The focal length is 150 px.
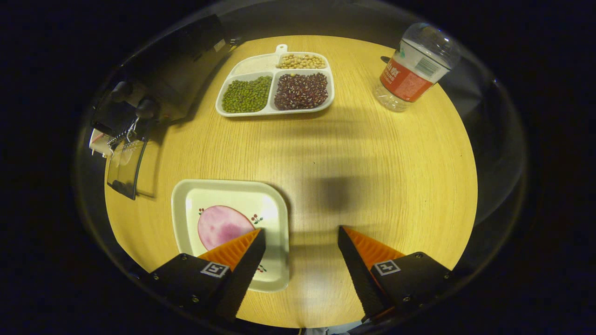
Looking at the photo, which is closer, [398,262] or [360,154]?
[398,262]

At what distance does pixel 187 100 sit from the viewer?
0.485 feet

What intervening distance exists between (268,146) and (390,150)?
0.155 m

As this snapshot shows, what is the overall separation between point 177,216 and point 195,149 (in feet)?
0.366

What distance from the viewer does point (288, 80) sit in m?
0.179

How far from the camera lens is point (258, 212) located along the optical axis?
0.508 feet

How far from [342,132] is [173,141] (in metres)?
0.264

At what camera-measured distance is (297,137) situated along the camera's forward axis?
0.567ft

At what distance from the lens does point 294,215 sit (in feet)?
0.515

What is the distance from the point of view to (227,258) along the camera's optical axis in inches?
3.26

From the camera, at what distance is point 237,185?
15.4 cm

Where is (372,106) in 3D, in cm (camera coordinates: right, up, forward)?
(10.4, 10.6, 17.8)

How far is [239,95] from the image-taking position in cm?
17.7

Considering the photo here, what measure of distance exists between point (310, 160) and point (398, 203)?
0.126 m

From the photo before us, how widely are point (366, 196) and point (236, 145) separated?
172mm

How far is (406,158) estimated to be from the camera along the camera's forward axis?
0.163m

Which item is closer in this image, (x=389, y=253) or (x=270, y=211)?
(x=389, y=253)

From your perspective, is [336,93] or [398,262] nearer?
[398,262]

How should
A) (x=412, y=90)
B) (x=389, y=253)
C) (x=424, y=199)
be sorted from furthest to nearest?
(x=424, y=199)
(x=412, y=90)
(x=389, y=253)

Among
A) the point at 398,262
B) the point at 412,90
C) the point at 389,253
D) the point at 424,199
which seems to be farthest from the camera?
the point at 424,199

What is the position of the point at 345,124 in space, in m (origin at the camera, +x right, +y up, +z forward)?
(0.058, 0.067, 0.174)

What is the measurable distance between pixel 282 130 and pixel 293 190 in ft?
0.269

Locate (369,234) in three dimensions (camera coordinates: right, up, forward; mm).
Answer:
(83, -85, 148)
